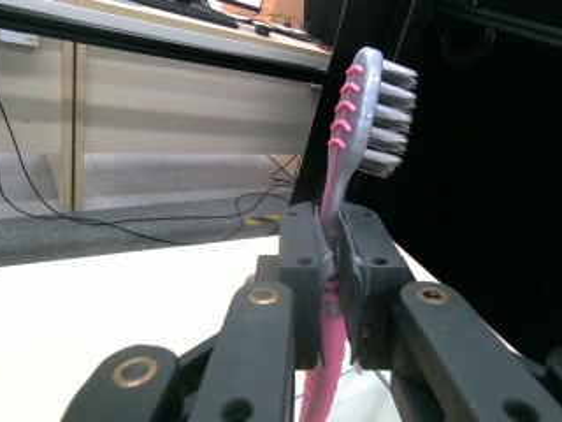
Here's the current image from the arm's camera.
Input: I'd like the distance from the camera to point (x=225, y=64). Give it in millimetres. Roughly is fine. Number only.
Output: 1015
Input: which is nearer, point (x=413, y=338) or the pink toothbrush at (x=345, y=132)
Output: point (x=413, y=338)
